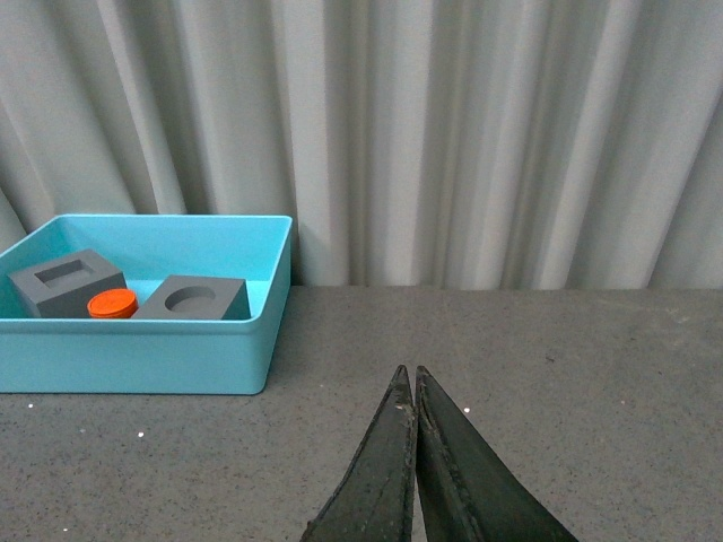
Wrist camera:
Measure pixel 110,186 to pixel 525,359, straight line.
(1) 35 cm
(2) 90 cm
(3) 56 cm
(4) 22 cm
Answer: 3
Estimate how far from the lens pixel 313,288 is.
(1) 126 cm
(2) 64 cm
Answer: 2
Pixel 258,393 nearer to the lens than pixel 110,186?
(1) No
(2) Yes
Answer: 2
distance camera pixel 533,318
(1) 27 cm
(2) 58 cm
(3) 13 cm
Answer: 2
Give me the range from the camera to pixel 244,299.
(1) 50 cm
(2) 107 cm
Answer: 1
What's the range from the camera to pixel 525,359?
(1) 28 cm
(2) 8 cm
(3) 51 cm
(4) 15 cm
Answer: 3
